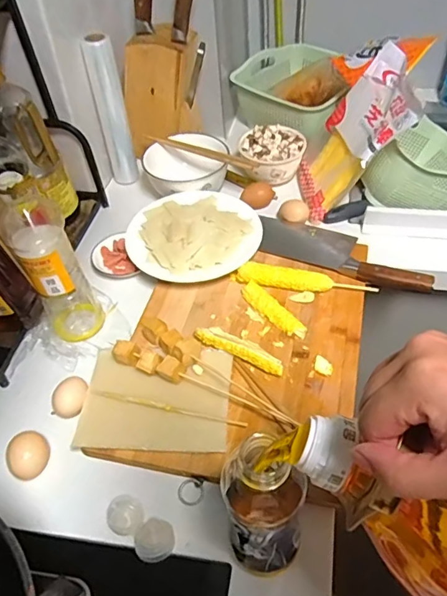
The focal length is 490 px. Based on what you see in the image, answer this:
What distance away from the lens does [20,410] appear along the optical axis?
2.083ft

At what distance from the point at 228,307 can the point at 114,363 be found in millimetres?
178

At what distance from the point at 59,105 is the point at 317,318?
509mm

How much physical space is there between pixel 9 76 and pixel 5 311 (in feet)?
1.170

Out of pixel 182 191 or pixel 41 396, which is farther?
pixel 182 191

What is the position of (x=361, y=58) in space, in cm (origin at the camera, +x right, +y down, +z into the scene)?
(23.7, -40.9, 84.5)

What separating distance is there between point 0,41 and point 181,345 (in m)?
0.504

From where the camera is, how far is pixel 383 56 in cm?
79.9

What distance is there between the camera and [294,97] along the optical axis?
948 millimetres

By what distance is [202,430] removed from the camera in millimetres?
569

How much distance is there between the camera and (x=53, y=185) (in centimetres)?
78.7

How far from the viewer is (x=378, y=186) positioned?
82.3 cm

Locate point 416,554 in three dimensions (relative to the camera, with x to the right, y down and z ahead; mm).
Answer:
(119, 157, 290)

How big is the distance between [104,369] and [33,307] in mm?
143

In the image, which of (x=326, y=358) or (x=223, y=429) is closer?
(x=223, y=429)

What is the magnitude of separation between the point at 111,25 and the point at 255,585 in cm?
88.1

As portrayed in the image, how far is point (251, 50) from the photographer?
1108mm

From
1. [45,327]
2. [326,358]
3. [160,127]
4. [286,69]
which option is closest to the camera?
[326,358]

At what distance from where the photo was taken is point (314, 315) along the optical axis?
0.679m

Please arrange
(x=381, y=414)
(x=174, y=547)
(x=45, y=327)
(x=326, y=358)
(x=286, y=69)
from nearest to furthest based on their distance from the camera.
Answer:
1. (x=381, y=414)
2. (x=174, y=547)
3. (x=326, y=358)
4. (x=45, y=327)
5. (x=286, y=69)

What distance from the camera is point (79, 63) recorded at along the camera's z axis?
788 mm

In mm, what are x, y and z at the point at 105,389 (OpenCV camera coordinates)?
(-147, 115, 613)

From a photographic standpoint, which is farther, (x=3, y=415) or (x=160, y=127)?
(x=160, y=127)
